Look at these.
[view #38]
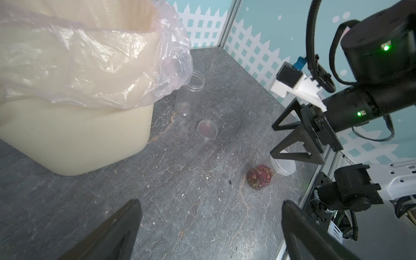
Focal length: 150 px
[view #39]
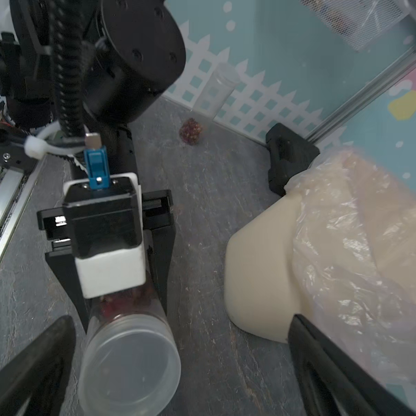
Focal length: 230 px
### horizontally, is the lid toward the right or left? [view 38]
right

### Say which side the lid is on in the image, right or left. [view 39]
left

